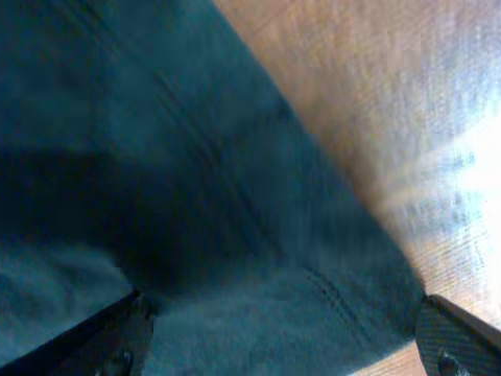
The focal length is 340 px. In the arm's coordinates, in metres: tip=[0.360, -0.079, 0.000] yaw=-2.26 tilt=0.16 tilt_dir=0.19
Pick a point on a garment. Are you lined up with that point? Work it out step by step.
Garment: pixel (146, 179)
Spot straight below the gripper: (287, 291)
Offset right in the image ≈ -0.039 m
Offset up in the image ≈ 0.035 m
Image right, in the arm's axes = (cos(yaw), sin(yaw)) = (cos(-2.26), sin(-2.26)) = (-0.636, -0.772)
Image up, in the arm's axes = (-sin(yaw), cos(yaw)) = (0.772, -0.636)
Move = offset right × image right + offset up × image up = -0.039 × (-0.636, -0.772) + 0.035 × (0.772, -0.636) = (0.052, 0.008) m
New position = tip + move = (0.360, -0.079) + (0.052, 0.008) = (0.412, -0.071) m
Distance to move = √(0.052² + 0.008²) = 0.053 m
Lined up (within 0.02 m)? 0.053 ≥ 0.02, so no
